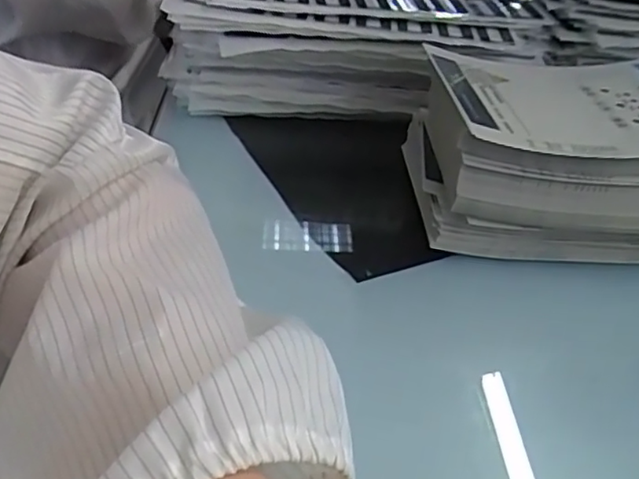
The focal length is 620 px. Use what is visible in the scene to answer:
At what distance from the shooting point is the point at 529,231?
0.39m

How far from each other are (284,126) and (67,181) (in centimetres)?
26.1

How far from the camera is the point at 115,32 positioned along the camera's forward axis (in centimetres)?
80.8

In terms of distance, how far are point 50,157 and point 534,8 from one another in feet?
1.41

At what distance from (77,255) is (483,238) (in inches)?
9.56

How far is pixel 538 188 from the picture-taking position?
364mm

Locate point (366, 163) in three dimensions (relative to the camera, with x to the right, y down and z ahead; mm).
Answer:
(41, -66, 535)

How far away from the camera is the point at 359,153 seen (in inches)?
21.16

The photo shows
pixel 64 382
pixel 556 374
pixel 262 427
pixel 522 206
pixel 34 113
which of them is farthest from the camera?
pixel 556 374

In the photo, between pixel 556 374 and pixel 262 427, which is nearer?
pixel 262 427

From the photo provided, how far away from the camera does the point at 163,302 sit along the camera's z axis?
0.27 metres

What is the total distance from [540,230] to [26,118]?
29.5 cm

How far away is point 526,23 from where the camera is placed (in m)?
0.49

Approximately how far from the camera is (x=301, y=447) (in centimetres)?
21.5

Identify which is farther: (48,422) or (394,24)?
(394,24)

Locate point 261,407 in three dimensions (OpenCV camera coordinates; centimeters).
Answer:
(-2.0, 5.8, 21.4)

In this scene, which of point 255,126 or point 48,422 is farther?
point 255,126

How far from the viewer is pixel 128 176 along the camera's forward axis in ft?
1.06

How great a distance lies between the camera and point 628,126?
1.261ft

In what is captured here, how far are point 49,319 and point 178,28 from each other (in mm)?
281

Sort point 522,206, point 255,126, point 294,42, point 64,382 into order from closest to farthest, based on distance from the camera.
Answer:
point 64,382 → point 522,206 → point 294,42 → point 255,126

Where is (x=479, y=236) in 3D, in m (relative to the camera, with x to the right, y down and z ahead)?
(0.103, -0.002, 0.393)

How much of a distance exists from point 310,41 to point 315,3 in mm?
34
